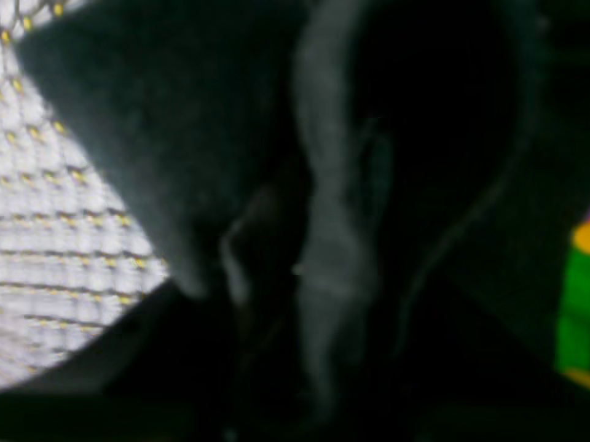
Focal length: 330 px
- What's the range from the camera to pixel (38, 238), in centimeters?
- 24.7 centimetres
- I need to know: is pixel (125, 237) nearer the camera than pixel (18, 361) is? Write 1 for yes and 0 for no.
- 1
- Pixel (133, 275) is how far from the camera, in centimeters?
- 20.9 centimetres
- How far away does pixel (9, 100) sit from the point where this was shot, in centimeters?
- 21.7 centimetres
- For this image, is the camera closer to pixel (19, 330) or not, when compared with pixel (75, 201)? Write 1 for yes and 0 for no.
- 0
